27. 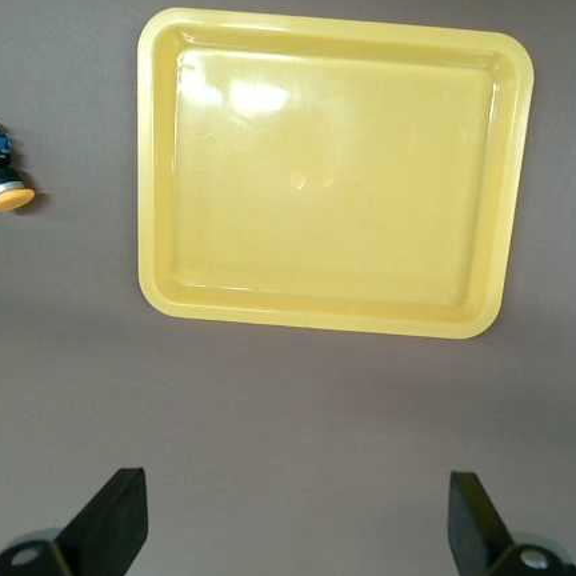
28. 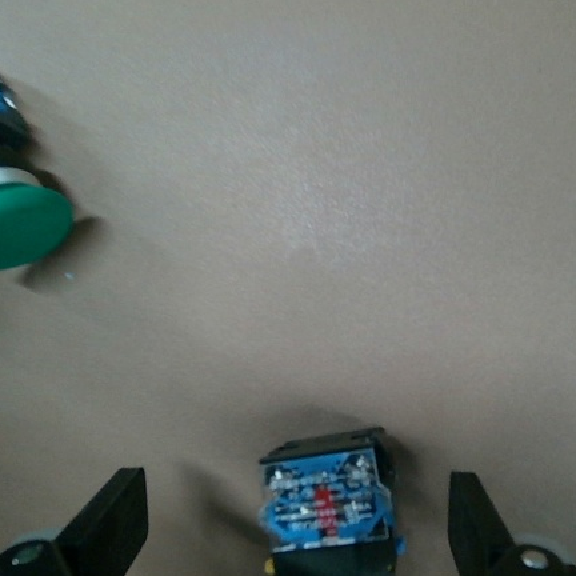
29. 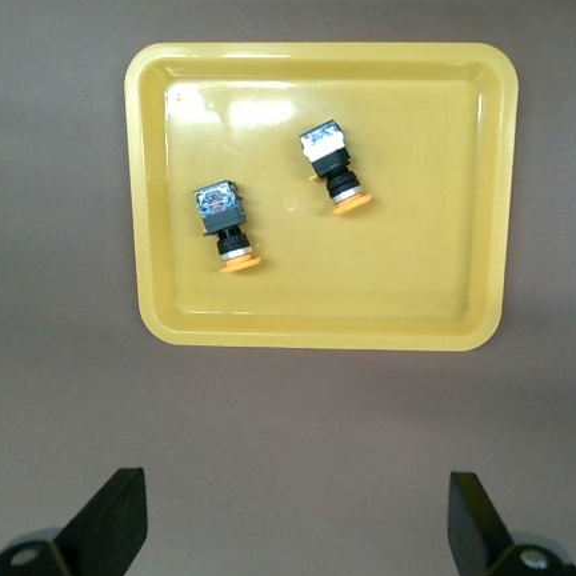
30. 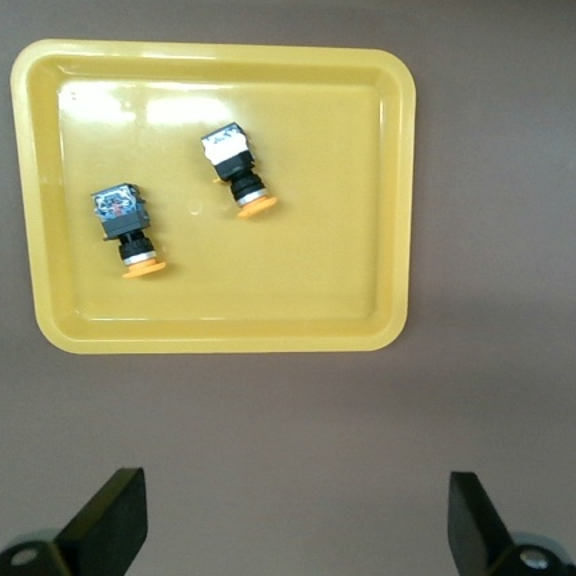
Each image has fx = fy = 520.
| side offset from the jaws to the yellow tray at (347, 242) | Right by 2.4 cm. |
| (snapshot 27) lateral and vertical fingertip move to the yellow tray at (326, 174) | Right by 0.4 cm, then up by 13.4 cm. |
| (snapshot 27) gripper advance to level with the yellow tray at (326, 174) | 32.7 cm. |
